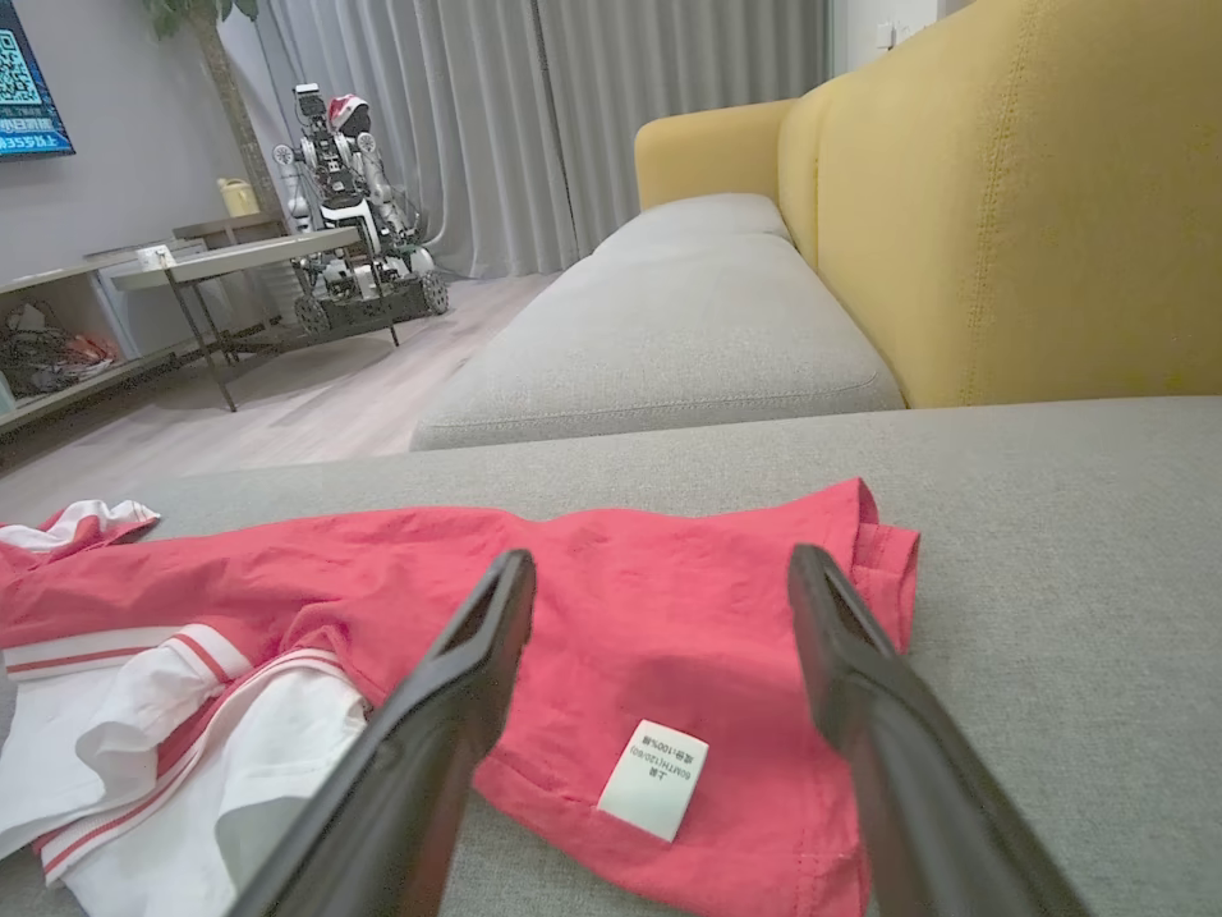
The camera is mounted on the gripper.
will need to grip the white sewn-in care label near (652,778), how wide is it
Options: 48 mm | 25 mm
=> 25 mm
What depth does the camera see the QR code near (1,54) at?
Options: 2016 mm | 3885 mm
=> 2016 mm
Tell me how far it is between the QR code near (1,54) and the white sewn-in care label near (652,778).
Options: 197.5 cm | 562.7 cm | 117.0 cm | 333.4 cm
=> 333.4 cm
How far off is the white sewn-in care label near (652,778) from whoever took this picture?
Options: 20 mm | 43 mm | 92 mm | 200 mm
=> 200 mm
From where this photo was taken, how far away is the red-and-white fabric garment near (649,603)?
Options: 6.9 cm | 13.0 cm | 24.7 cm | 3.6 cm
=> 24.7 cm
